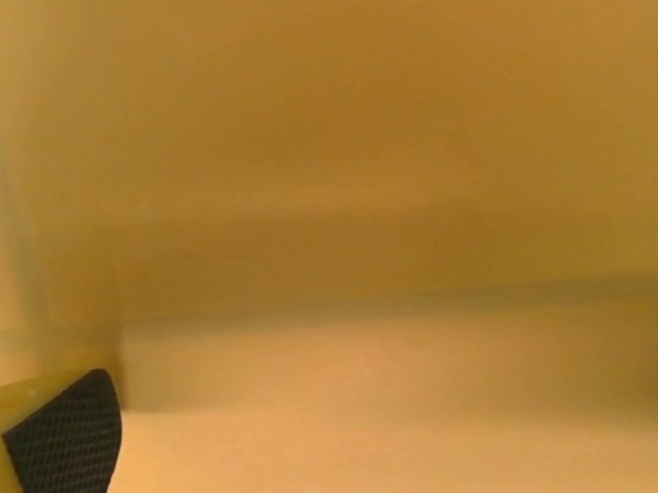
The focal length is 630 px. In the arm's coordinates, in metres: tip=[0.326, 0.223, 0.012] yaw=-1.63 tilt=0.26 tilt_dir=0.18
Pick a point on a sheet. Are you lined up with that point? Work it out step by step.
Sheet: pixel (373, 95)
Going straight down, the gripper lands at: (419, 386)
Offset right in the picture ~ -0.006 m
Offset up in the picture ~ 0.045 m
Picture right, in the arm's axes = (cos(yaw), sin(yaw)) = (cos(-1.63), sin(-1.63)) = (-0.059, -0.998)
Picture up, in the arm's axes = (-sin(yaw), cos(yaw)) = (0.998, -0.059)
Move = offset right * picture right + offset up * picture up = -0.006 * (-0.059, -0.998) + 0.045 * (0.998, -0.059) = (0.045, 0.003) m
Target = tip + move = (0.326, 0.223) + (0.045, 0.003) = (0.371, 0.226) m
Distance to move = sqrt(0.045**2 + 0.003**2) = 0.045 m
Lined up (within 0.02 m)? 0.045 >= 0.02, so no
